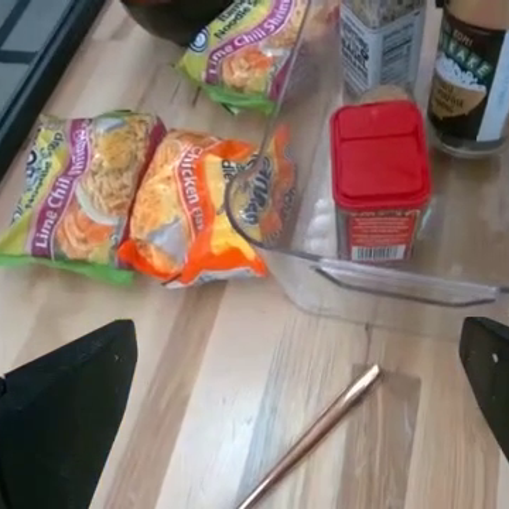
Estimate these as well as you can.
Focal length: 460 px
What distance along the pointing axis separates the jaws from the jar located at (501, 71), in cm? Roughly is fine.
16
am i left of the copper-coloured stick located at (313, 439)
yes
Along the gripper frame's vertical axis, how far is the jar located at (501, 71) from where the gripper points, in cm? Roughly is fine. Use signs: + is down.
-7
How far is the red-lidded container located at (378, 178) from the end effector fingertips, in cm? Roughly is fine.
14
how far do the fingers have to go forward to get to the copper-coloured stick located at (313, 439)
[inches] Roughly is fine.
4
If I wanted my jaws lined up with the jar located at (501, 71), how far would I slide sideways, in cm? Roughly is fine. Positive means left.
-11
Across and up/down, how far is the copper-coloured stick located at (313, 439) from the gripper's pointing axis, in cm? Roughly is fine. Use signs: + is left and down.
-2, 13
